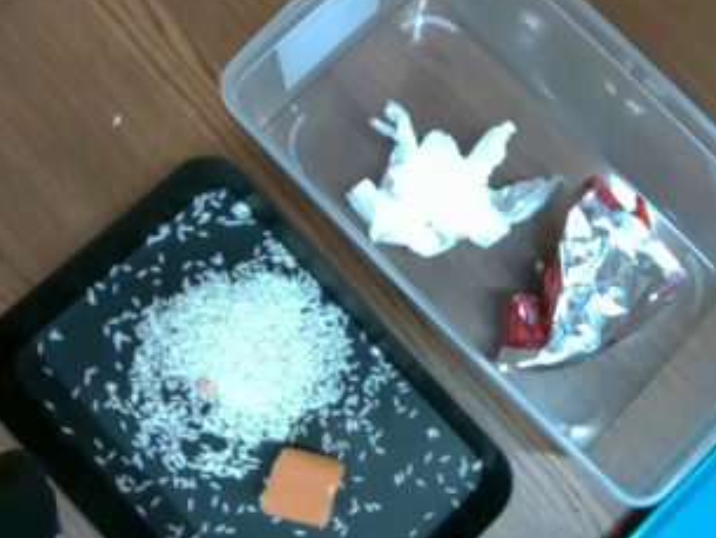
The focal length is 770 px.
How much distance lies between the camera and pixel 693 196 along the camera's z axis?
45.6 centimetres

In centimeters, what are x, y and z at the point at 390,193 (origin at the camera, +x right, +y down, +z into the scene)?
(2.0, -4.5, 45.2)

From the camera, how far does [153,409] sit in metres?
0.468

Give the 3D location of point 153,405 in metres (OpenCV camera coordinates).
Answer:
(-0.120, 0.080, 0.468)

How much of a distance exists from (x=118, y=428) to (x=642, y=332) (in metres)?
0.330

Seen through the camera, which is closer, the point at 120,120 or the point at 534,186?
the point at 534,186

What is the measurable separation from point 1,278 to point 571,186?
363 millimetres

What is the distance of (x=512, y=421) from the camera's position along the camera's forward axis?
47.7 cm

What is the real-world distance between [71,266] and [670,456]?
0.356m

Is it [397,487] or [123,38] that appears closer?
[397,487]

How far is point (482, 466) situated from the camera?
47.1 centimetres

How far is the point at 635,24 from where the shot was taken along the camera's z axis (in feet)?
1.698

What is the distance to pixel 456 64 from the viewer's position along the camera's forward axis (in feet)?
1.667

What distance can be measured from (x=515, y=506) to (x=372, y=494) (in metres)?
0.088

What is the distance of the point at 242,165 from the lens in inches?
19.33

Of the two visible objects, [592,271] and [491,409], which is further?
[491,409]

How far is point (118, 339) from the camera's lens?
0.473 metres

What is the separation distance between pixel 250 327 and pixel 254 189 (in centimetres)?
8.7

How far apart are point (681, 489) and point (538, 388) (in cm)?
10.6

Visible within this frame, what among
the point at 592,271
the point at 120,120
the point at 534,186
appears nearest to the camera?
the point at 592,271

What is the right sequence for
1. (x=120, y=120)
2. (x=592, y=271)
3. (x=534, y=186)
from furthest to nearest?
(x=120, y=120)
(x=534, y=186)
(x=592, y=271)

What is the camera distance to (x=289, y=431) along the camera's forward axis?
0.469 m

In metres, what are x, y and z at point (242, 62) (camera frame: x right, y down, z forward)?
(-0.059, -0.107, 0.395)
